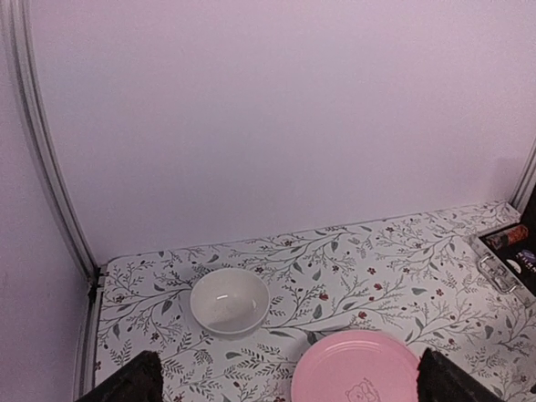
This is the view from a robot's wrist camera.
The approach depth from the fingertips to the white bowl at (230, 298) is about 30.4cm.
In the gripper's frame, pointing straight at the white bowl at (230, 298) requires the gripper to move down.
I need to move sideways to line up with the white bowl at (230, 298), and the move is 9.3cm left.
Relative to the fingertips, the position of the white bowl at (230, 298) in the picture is higher.
